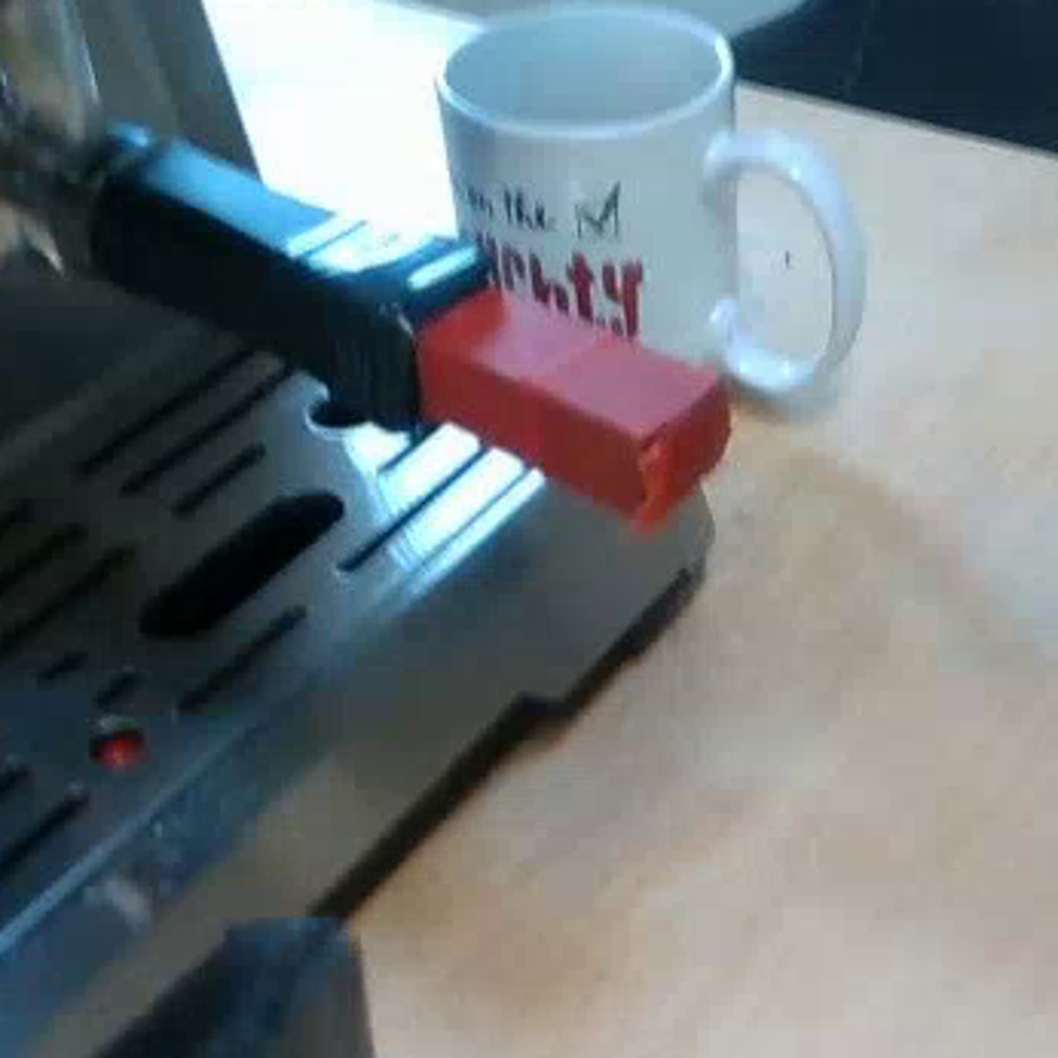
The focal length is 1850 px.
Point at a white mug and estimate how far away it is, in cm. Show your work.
Pixel: (600, 160)
Edges: (437, 85), (863, 264)
Size in the image = √((863 - 437)² + (264 - 85)²) = 462 px
Real size ≈ 12.3 cm
Distance from the camera = focal length × real size / size in the image = 1850 × 12.3 / 462 = 49.3 cm
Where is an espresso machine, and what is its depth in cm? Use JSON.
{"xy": [151, 613], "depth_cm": 39.5}
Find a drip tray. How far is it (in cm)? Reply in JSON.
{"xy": [71, 698], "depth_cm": 37.3}
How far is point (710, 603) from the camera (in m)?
0.481
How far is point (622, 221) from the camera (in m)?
0.492
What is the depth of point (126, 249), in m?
0.321
